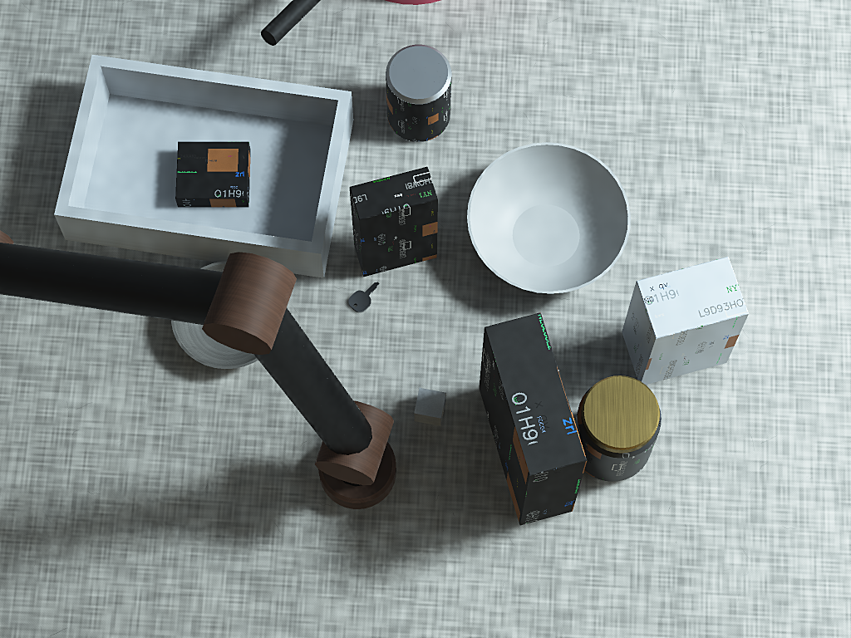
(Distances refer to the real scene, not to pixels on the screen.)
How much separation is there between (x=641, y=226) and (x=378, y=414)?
16.78 inches

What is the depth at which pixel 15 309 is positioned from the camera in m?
2.29

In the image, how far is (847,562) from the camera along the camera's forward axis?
86.22 inches

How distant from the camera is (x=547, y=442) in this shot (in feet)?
6.63

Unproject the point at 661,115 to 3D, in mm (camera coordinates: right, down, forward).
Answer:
(275, -238, 2368)

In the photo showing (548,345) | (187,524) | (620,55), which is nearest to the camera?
(548,345)

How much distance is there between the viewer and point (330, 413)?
6.477 feet

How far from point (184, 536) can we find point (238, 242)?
32.7 centimetres

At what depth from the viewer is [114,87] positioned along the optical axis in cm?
235.4

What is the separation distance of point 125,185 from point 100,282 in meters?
0.50

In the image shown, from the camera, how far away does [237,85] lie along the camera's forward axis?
2297 mm

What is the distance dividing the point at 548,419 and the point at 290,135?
1.751 feet

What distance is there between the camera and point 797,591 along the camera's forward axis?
2180mm

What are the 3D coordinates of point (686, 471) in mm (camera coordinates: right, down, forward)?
(287, 167, 2224)

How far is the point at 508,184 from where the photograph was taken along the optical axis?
2.31 meters

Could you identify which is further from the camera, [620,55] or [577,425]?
[620,55]

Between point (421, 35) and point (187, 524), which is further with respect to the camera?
point (421, 35)
